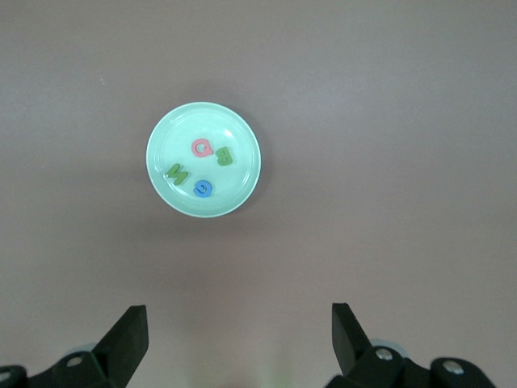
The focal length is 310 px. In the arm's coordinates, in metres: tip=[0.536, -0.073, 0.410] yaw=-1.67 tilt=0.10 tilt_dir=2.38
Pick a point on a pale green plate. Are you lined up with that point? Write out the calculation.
Pale green plate: pixel (242, 182)
Where the gripper would land: (266, 183)
Gap right in the image ~ -0.043 m
Gap up in the image ~ 0.004 m
Image right, in the arm's axes = (cos(yaw), sin(yaw)) = (cos(-1.67), sin(-1.67)) = (-0.099, -0.995)
Image up, in the arm's axes = (-sin(yaw), cos(yaw)) = (0.995, -0.099)
Move = gap right * image right + gap up * image up = -0.043 * (-0.099, -0.995) + 0.004 * (0.995, -0.099) = (0.008, 0.042) m
Target = tip + move = (0.536, -0.073) + (0.008, 0.042) = (0.544, -0.031) m
Distance to move = sqrt(0.008**2 + 0.042**2) = 0.043 m
Lined up (within 0.02 m)? 0.043 >= 0.02, so no
